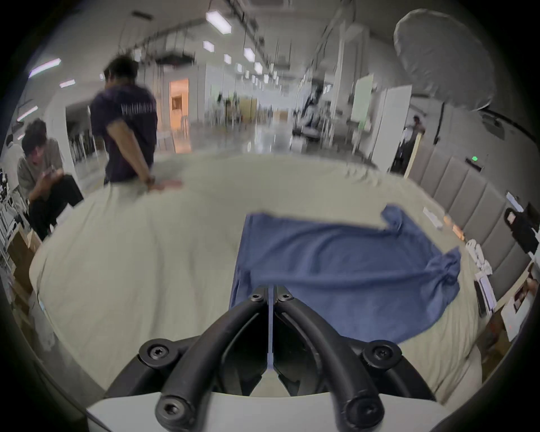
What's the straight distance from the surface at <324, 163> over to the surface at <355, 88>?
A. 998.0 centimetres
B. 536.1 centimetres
B. 536.1 centimetres
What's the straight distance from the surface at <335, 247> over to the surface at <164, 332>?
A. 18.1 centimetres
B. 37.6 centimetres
B. 37.6 centimetres
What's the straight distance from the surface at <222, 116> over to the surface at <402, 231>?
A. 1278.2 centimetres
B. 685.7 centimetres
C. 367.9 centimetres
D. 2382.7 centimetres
B. 685.7 centimetres
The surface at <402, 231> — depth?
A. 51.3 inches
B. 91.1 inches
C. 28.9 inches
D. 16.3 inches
D. 16.3 inches
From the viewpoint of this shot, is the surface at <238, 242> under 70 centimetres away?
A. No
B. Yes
B. Yes
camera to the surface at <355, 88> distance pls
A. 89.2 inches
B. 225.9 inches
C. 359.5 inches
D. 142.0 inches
D. 142.0 inches
